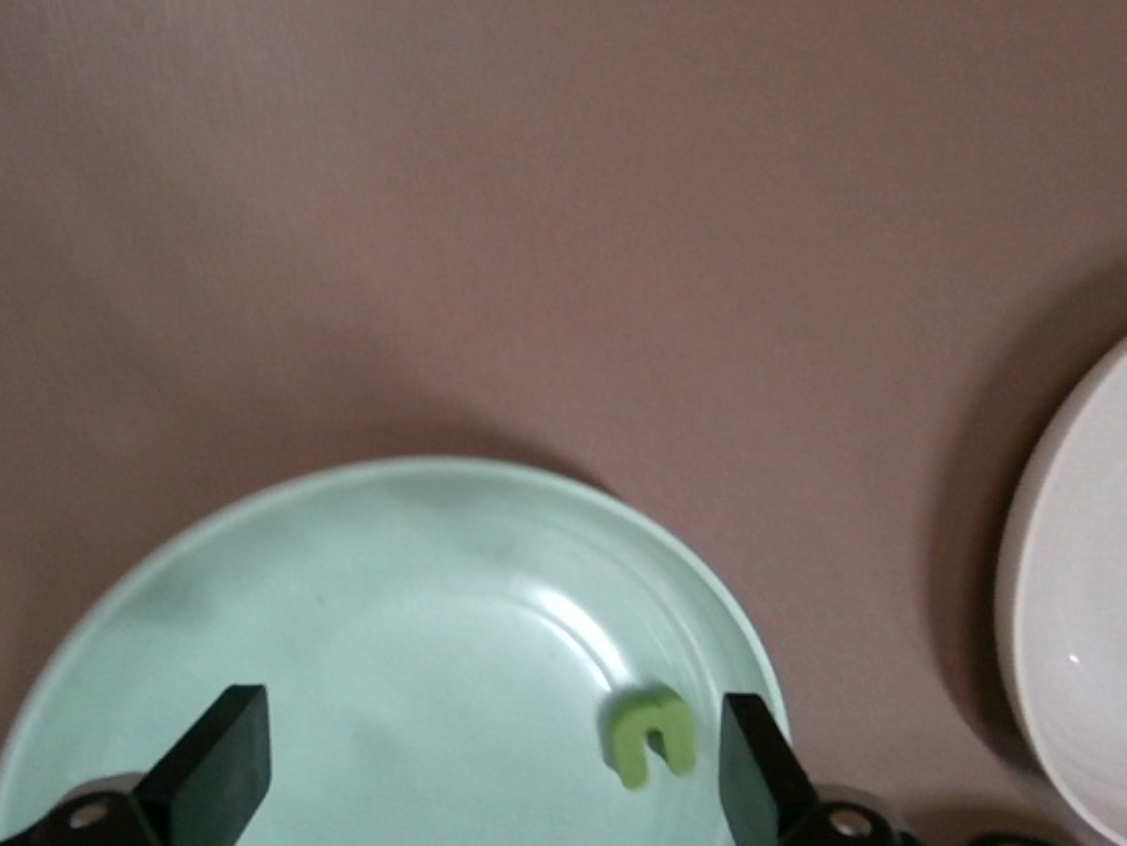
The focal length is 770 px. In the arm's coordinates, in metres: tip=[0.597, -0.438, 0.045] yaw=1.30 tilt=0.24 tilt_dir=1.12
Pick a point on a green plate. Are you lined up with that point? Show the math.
Green plate: pixel (440, 617)
Where the gripper would land: (467, 648)
Gap right in the image: about -0.008 m
Gap up in the image: about 0.009 m
Image right, in the arm's axes = (cos(yaw), sin(yaw)) = (cos(1.30), sin(1.30)) = (0.267, 0.964)
Image up, in the arm's axes = (-sin(yaw), cos(yaw)) = (-0.964, 0.267)
Move = gap right * image right + gap up * image up = -0.008 * (0.267, 0.964) + 0.009 * (-0.964, 0.267) = (-0.011, -0.005) m
Target = tip + move = (0.597, -0.438) + (-0.011, -0.005) = (0.586, -0.443) m
Length of the move = sqrt((-0.011)^2 + (-0.005)^2) = 0.012 m
Lined up (within 0.02 m)? 0.012 < 0.02, so yes
